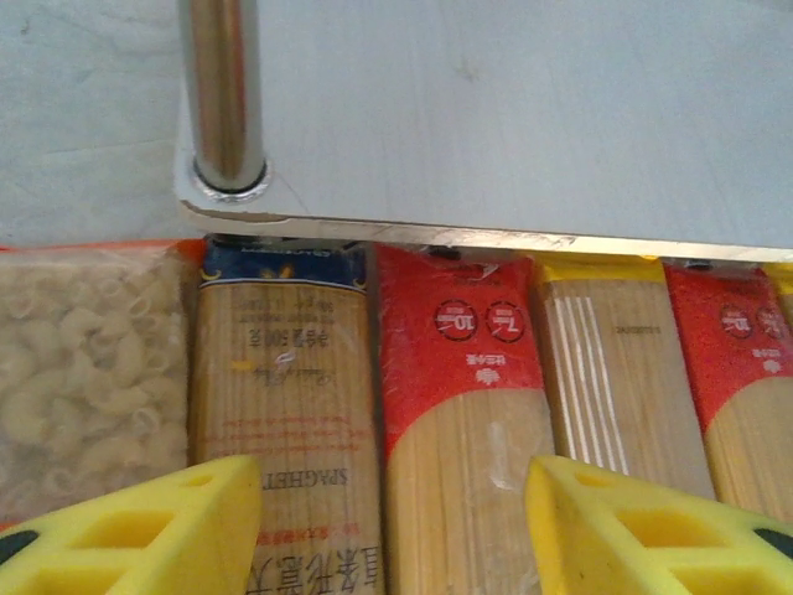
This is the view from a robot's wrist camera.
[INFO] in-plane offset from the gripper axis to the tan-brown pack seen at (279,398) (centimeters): 5 left, then 5 down
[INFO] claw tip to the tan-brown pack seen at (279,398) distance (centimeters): 12
